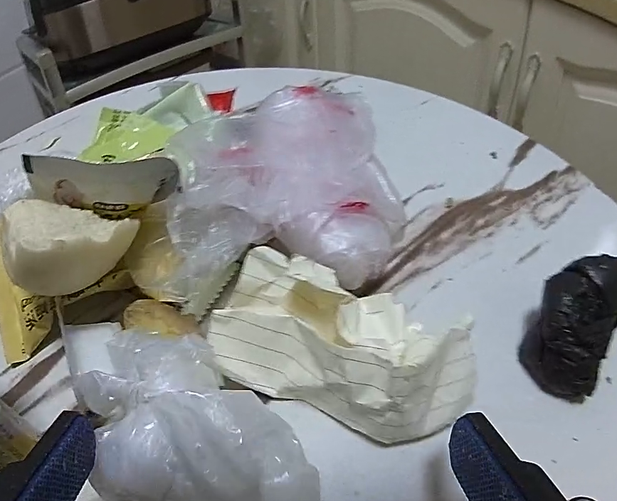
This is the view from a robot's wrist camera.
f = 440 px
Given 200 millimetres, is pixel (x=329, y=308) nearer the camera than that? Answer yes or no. Yes.
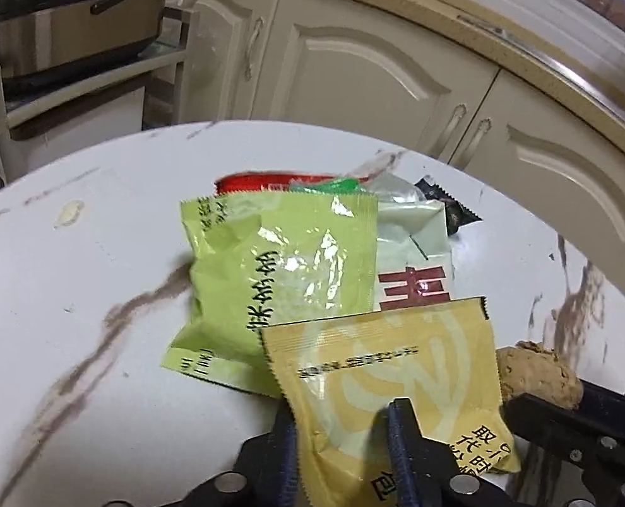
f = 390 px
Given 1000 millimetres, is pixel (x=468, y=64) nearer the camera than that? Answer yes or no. Yes.
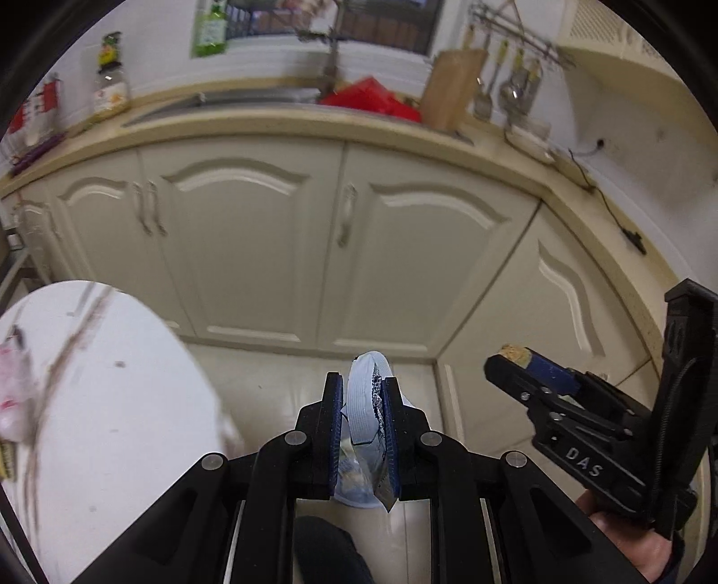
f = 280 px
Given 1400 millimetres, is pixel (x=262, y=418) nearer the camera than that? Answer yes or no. Yes.
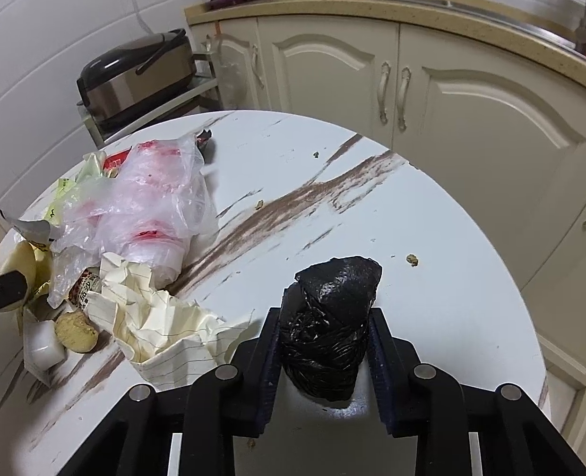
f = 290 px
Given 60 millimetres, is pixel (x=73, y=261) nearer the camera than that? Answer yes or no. No.
